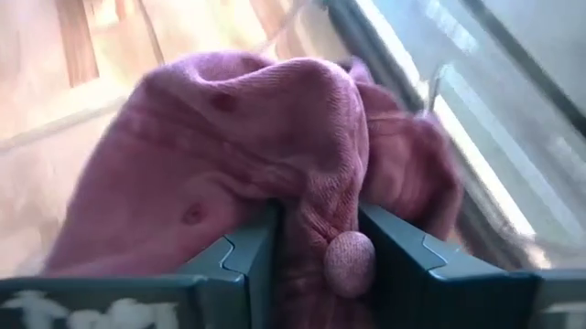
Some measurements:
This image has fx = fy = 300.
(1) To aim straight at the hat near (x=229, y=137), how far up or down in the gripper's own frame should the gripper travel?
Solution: 29 mm up in the wrist view.
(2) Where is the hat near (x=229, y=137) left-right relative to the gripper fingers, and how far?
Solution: Something like 31 mm left.
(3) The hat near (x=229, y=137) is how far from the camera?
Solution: 99 mm or so.
